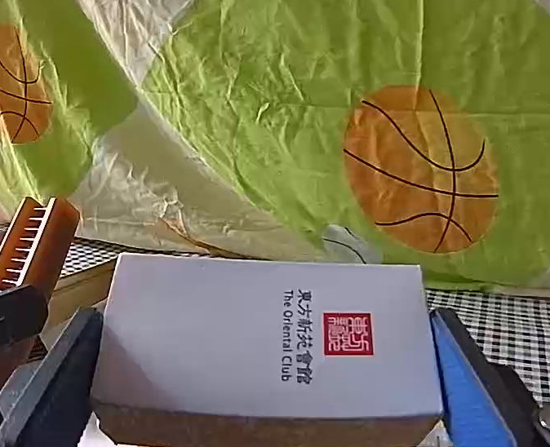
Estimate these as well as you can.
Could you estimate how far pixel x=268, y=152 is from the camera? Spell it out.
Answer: fifty centimetres
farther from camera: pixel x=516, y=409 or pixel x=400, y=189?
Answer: pixel x=400, y=189
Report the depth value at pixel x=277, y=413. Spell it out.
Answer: ten centimetres
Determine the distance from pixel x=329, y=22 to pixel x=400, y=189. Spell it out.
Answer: seventeen centimetres
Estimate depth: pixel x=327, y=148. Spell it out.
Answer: forty-eight centimetres
